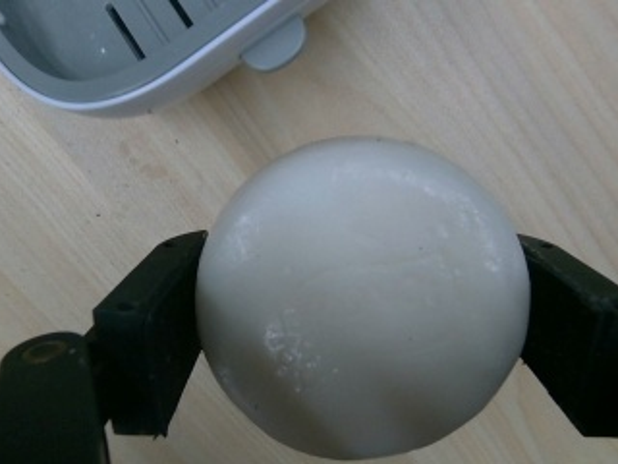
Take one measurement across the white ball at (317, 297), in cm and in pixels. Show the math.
True size ≈ 6.1 cm
Edge pixels: (197, 297), (528, 297)
Size in the image = 528 − 197 = 331 px
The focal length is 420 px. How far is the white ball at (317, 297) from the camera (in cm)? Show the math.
Distance = focal length × true size ÷ size in the image = 420 × 6.1 ÷ 331 = 7.7 cm
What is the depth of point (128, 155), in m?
0.16
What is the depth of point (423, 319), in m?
0.07
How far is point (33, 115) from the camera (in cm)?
15.8
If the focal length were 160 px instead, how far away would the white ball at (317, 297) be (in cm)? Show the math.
Distance = focal length × true size ÷ size in the image = 160 × 6.1 ÷ 331 = 2.9 cm
